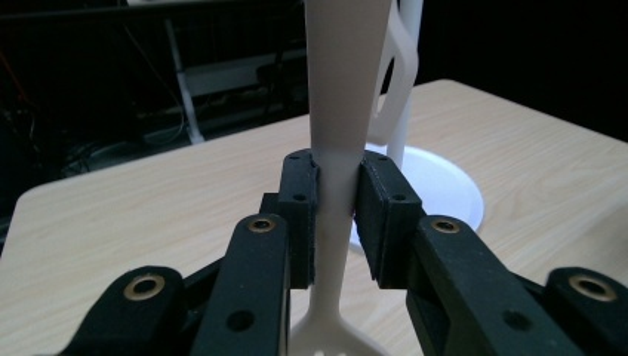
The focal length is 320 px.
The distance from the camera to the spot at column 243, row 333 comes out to 0.049 meters.
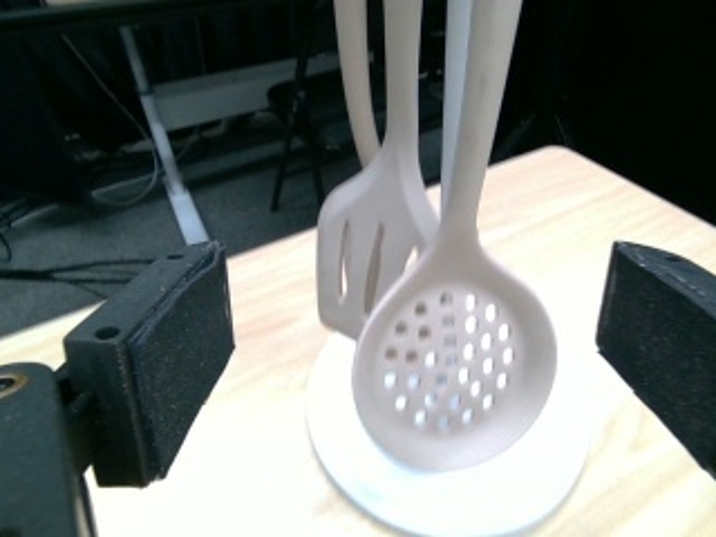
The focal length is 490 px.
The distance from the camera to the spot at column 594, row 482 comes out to 0.321 meters.
